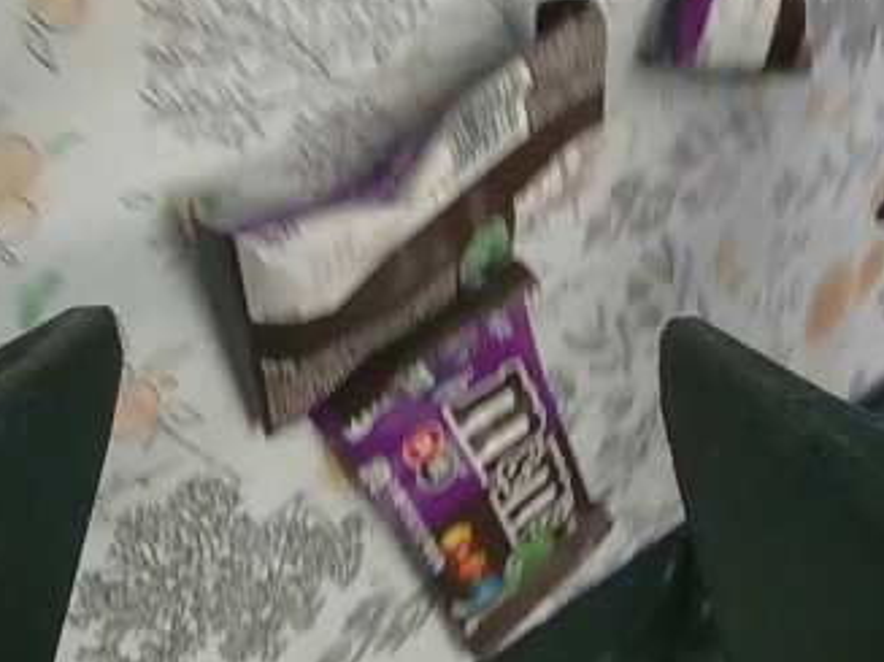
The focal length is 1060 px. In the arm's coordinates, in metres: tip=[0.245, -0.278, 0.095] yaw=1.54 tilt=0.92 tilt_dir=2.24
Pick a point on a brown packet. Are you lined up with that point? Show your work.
Brown packet: at (317, 285)
Spot straight below the gripper: (106, 208)
Gap right in the picture: about 0.033 m
Gap up in the picture: about -0.018 m
Picture right, in the arm's axes = (cos(yaw), sin(yaw)) = (cos(1.54), sin(1.54)) = (0.031, 1.000)
Picture up, in the arm's axes = (-sin(yaw), cos(yaw)) = (-1.000, 0.031)
Move = gap right * picture right + gap up * picture up = 0.033 * (0.031, 1.000) + (-0.018) * (-1.000, 0.031) = (0.019, 0.032) m
Goal = tip + move = (0.245, -0.278) + (0.019, 0.032) = (0.264, -0.246) m
Distance to move = sqrt(0.019^2 + 0.032^2) = 0.037 m
Lined up (within 0.02 m)? 0.037 >= 0.02, so no
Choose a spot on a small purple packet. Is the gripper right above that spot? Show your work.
Small purple packet: at (444, 425)
Spot straight below the gripper: (106, 208)
Gap right in the picture: about 0.082 m
Gap up in the picture: about -0.075 m
Picture right, in the arm's axes = (cos(yaw), sin(yaw)) = (cos(1.54), sin(1.54)) = (0.031, 1.000)
Picture up, in the arm's axes = (-sin(yaw), cos(yaw)) = (-1.000, 0.031)
Move = gap right * picture right + gap up * picture up = 0.082 * (0.031, 1.000) + (-0.075) * (-1.000, 0.031) = (0.078, 0.080) m
Goal = tip + move = (0.245, -0.278) + (0.078, 0.080) = (0.323, -0.198) m
Distance to move = sqrt(0.078^2 + 0.080^2) = 0.112 m
Lined up (within 0.02 m)? 0.112 >= 0.02, so no
